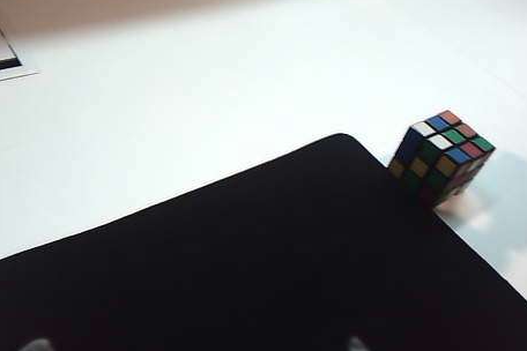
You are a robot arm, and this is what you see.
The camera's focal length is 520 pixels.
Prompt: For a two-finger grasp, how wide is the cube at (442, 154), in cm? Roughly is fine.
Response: I'd put it at 8 cm.

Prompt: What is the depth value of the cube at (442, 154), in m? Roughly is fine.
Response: 0.45 m from the camera.

